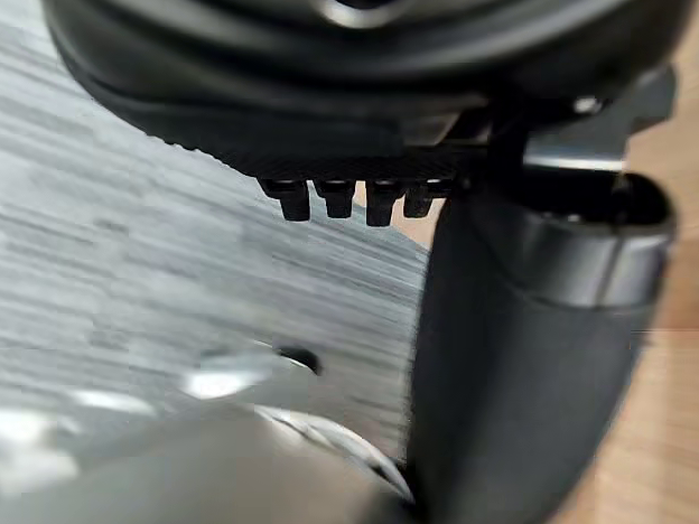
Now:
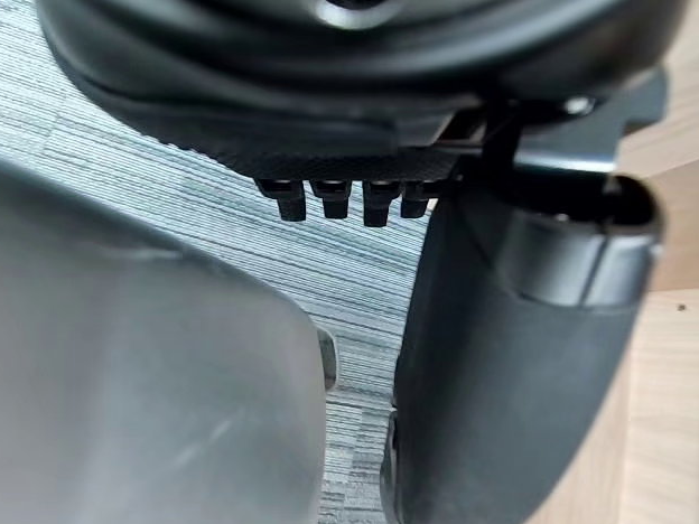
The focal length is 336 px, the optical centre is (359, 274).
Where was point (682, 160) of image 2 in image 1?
hidden
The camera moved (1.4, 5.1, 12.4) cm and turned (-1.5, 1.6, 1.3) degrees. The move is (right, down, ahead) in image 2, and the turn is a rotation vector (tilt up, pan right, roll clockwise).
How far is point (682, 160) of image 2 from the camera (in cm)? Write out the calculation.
In image 1: hidden, so can't triangulate
Depth by eye ≈ 29.6 cm
